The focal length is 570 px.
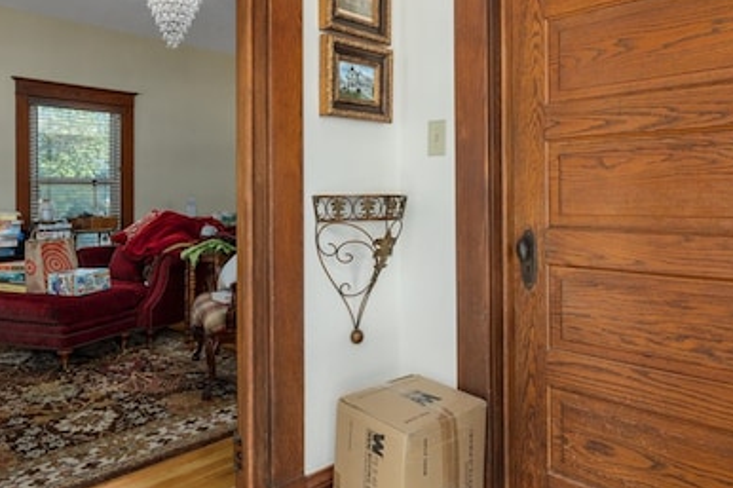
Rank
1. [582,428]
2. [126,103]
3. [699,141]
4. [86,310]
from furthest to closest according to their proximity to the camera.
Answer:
[126,103]
[86,310]
[582,428]
[699,141]

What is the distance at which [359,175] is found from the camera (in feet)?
6.04

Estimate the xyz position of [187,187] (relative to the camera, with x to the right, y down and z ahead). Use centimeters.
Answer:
(-205, -66, 638)

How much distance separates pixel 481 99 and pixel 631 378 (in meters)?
0.88

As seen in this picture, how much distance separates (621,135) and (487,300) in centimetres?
60

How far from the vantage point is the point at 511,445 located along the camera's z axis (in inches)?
72.3

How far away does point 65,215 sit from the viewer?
5.55 metres

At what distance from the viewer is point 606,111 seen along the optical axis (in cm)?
156

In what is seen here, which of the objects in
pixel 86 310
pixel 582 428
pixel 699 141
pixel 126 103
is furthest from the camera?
pixel 126 103

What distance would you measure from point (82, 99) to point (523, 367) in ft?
17.2

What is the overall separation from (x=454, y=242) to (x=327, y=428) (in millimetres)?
700

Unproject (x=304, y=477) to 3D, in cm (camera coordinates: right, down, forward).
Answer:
(-19, 69, 174)

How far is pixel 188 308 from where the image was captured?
3449 millimetres

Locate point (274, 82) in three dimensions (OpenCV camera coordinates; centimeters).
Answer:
(-26, -46, 158)

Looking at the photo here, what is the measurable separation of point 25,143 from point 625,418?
5.39 m

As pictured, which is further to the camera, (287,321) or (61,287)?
(61,287)

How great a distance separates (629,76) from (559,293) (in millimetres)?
640

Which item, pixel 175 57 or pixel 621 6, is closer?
pixel 621 6

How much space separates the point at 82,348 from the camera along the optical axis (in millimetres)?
3845

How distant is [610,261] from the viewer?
1598 millimetres

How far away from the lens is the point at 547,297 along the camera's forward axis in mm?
1742

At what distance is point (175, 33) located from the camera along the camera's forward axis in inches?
148

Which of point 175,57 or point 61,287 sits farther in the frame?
point 175,57
